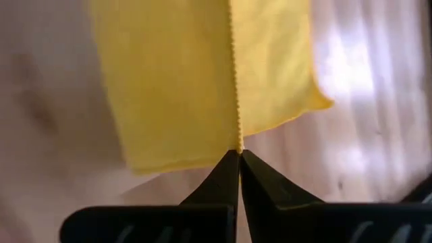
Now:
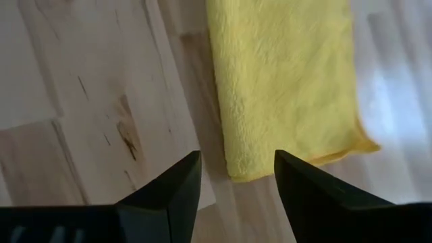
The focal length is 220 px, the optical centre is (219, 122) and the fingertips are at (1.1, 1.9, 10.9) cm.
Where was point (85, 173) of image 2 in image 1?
out of view
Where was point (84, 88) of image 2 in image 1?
out of view
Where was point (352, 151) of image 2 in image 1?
[305, 110]
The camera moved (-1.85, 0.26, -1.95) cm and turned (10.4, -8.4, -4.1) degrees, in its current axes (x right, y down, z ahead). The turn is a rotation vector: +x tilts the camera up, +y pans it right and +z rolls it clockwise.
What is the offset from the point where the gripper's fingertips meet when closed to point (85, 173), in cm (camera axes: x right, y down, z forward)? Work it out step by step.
In image 1: out of view, so can't triangulate
Depth ~ 15.9 cm
Right of the camera ~ -9.8 cm
Down from the camera ~ 3.8 cm
From the fingertips = (right, down, depth) - fingertips = (-9.8, 3.8, 15.9) - (1.1, 1.9, 10.9) = (-10.9, 1.9, 5.0) cm
If I closed now, would that point be between the fingertips? no
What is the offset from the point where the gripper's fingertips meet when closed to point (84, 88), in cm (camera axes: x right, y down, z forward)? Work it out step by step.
In image 1: out of view, so can't triangulate
Depth ~ 16.2 cm
Right of the camera ~ -10.1 cm
Down from the camera ~ -2.6 cm
From the fingertips = (right, down, depth) - fingertips = (-10.1, -2.6, 16.2) - (1.1, 1.9, 10.9) = (-11.2, -4.5, 5.3) cm
If I closed now, would that point be between the fingertips? no
